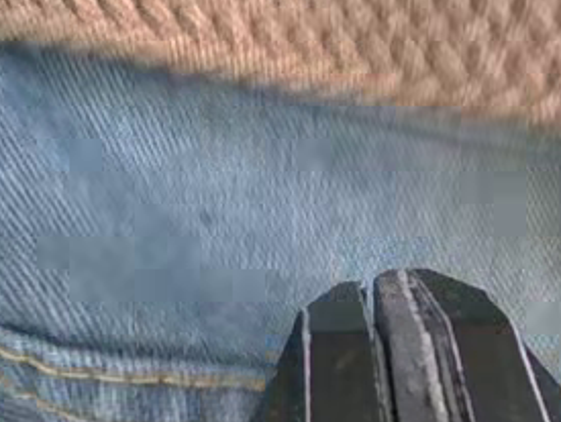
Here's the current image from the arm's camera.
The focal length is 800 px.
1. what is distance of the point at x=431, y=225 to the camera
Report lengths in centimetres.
10.4 centimeters
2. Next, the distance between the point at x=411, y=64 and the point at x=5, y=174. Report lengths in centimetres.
5.0 centimeters
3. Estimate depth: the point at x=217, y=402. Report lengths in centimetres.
10.0 centimeters
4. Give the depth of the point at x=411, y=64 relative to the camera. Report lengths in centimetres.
9.5 centimeters
